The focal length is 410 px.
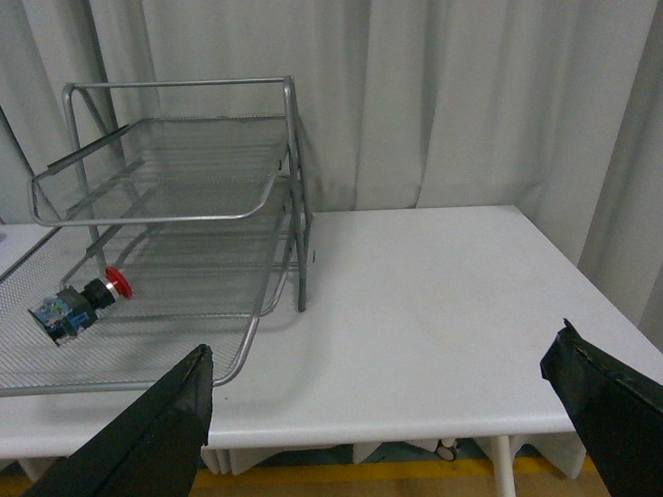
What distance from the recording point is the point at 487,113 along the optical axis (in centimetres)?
67.3

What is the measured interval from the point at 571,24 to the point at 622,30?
67 mm

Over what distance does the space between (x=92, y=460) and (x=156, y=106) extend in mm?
680

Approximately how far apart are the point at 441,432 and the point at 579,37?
23.72 inches

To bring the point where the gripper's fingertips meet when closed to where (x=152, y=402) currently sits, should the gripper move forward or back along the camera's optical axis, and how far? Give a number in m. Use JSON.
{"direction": "back", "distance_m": 0.022}

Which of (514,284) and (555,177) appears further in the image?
(555,177)

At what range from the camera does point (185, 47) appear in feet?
1.93

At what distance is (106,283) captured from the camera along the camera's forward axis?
1.294 feet

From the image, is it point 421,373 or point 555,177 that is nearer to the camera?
point 421,373

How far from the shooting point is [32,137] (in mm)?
669

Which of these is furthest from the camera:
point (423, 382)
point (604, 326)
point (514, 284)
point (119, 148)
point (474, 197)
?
point (474, 197)

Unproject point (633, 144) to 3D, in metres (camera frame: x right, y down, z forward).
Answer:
(0.502, -0.182, 0.680)

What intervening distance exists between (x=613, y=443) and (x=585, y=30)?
0.71m

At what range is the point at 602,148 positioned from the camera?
25.82 inches

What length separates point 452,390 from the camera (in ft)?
1.36

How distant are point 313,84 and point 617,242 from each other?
0.60 meters

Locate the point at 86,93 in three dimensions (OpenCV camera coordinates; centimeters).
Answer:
(-32.1, -20.9, 53.4)

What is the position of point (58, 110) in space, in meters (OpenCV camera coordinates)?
(-0.432, -0.227, 0.645)

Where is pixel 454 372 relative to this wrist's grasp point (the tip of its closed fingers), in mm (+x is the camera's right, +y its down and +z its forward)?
(121, 103, 334)

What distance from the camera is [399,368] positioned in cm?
44.2

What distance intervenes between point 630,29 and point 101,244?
77.1 centimetres

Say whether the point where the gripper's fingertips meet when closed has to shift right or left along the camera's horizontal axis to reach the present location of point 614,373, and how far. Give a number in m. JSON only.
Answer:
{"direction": "right", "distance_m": 0.047}

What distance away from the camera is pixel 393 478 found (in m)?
0.91

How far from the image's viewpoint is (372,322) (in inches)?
19.87

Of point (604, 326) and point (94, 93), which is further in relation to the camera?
point (94, 93)

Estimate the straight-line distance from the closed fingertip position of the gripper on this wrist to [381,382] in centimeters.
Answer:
34.5

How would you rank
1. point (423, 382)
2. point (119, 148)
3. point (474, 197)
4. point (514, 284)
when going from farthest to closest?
point (474, 197) → point (119, 148) → point (514, 284) → point (423, 382)
